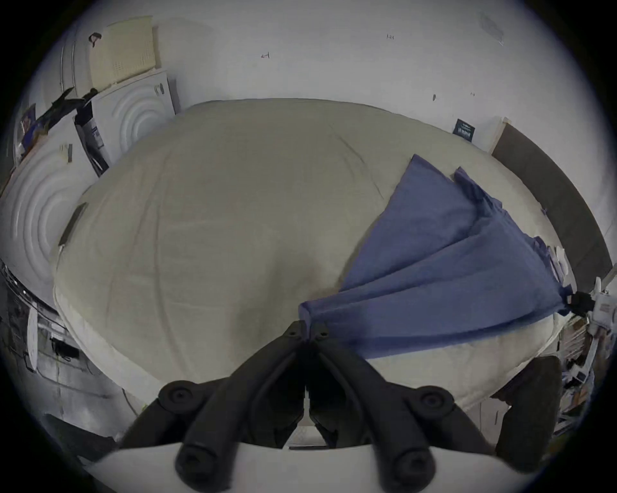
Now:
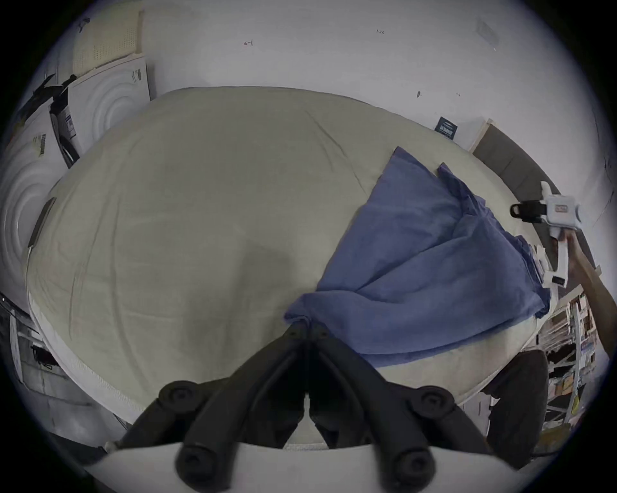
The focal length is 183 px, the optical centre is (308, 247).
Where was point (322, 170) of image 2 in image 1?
[343, 180]
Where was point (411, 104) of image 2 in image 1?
[428, 108]
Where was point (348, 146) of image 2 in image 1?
[367, 156]
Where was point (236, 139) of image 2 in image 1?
[264, 152]
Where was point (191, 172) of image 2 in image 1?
[226, 182]
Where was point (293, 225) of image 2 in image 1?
[319, 230]
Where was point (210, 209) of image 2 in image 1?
[245, 215]
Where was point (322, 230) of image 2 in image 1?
[344, 234]
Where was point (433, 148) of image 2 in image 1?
[451, 152]
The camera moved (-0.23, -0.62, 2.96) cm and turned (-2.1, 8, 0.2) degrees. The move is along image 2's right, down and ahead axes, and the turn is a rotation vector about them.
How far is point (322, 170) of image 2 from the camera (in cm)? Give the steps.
Same point in image 1: (343, 180)
Lens distortion: small
Corrected for the turn = (343, 180) rotated by (2.1, -8, -0.2) degrees = (317, 173)
Shift in x = 317 - 322 = -5 px, too small to triangulate
Estimated depth: about 25.5 cm
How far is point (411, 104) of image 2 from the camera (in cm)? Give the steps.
Same point in image 1: (428, 108)
Lens distortion: too large to triangulate
Estimated depth: about 75.1 cm
